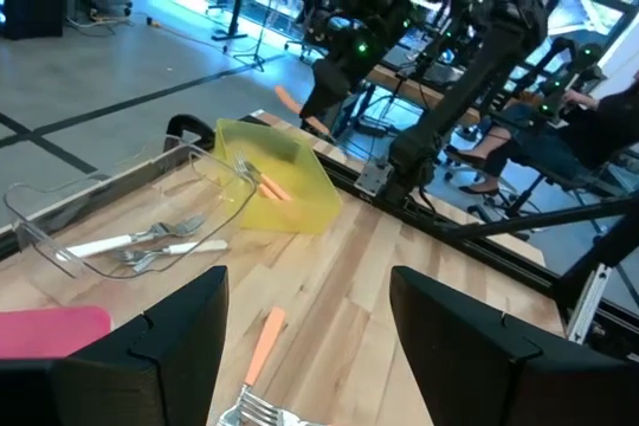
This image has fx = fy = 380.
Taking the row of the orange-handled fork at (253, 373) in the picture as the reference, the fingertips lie above it.
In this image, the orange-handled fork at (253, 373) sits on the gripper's left.
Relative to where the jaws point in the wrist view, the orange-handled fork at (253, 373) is 244 mm down.
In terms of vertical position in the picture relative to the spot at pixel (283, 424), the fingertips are further up.
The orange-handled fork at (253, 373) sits 413 mm from the camera.
